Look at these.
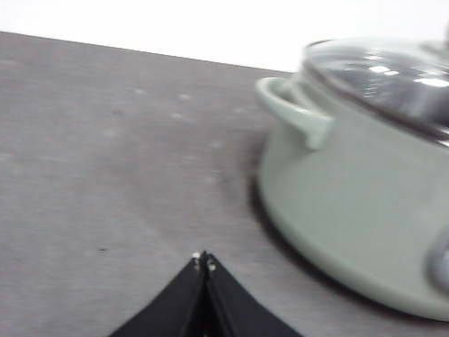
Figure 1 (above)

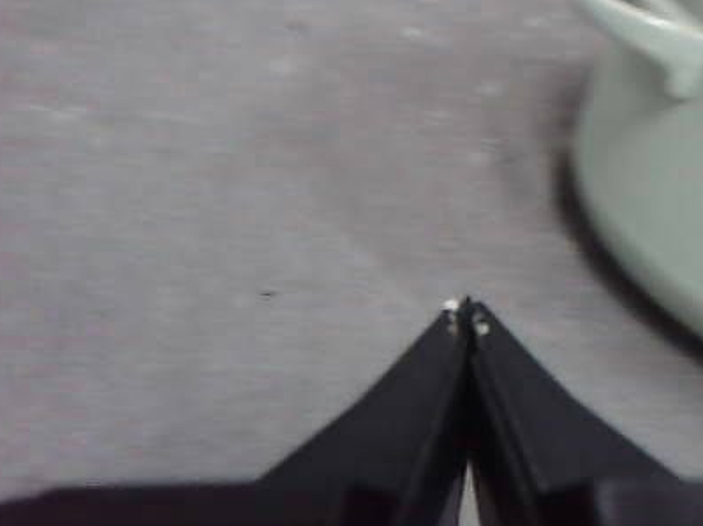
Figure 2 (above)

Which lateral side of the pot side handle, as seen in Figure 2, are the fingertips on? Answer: left
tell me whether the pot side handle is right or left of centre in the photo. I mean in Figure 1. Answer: right
